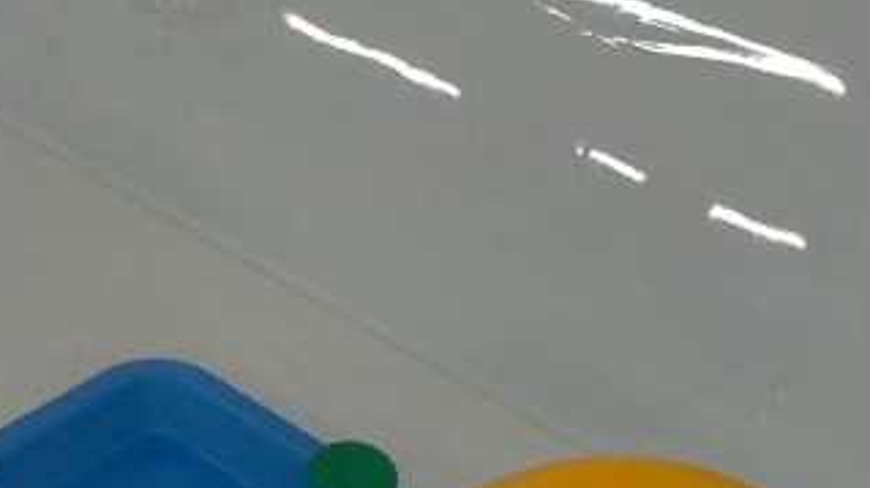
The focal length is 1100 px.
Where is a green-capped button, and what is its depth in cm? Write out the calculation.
Position in the image: (355, 475)
Endpoints: (309, 482), (396, 482)
Size in the image = 396 − 309 = 87 px
Real size ≈ 3.5 cm
Depth = focal length × real size / size in the image = 1100 × 3.5 / 87 = 44.3 cm
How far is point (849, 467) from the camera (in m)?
0.580
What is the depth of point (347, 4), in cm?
67.8
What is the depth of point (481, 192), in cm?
65.1
